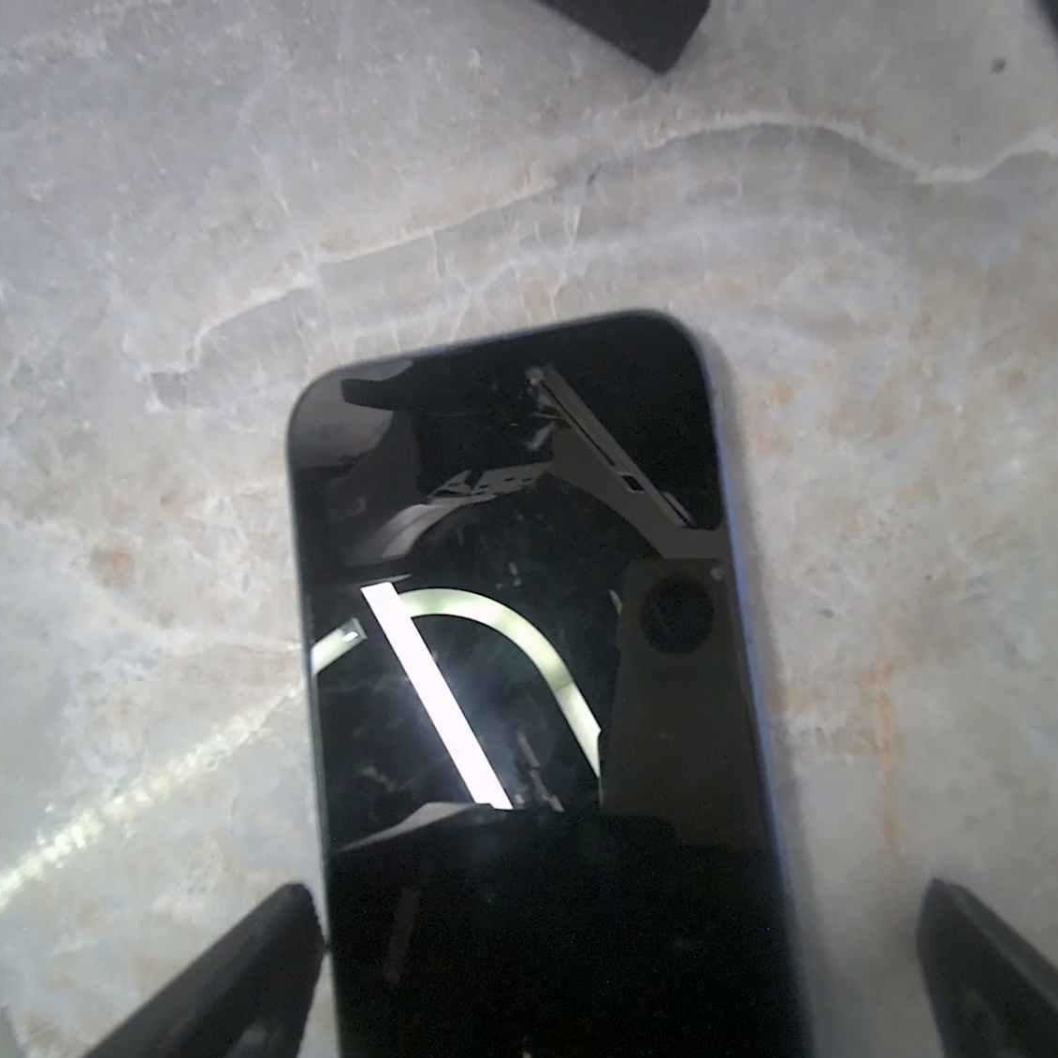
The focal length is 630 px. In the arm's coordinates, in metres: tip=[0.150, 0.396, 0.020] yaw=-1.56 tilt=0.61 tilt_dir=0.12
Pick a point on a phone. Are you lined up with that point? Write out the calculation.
Phone: pixel (564, 964)
Going straight down, the gripper lands at: (613, 916)
Error right in the image ≈ -0.008 m
Error up in the image ≈ -0.007 m
Image right, in the arm's axes = (cos(yaw), sin(yaw)) = (cos(-1.56), sin(-1.56)) = (0.011, -1.000)
Image up, in the arm's axes = (-sin(yaw), cos(yaw)) = (1.000, 0.011)
Move = error right · image right + error up · image up = -0.008 · (0.011, -1.000) + (-0.007) · (1.000, 0.011) = (-0.007, 0.008) m
Target = tip + move = (0.150, 0.396) + (-0.007, 0.008) = (0.143, 0.404) m
Length of the move = √((-0.007)² + 0.008²) = 0.011 m
Lined up (within 0.02 m)? 0.011 < 0.02, so yes
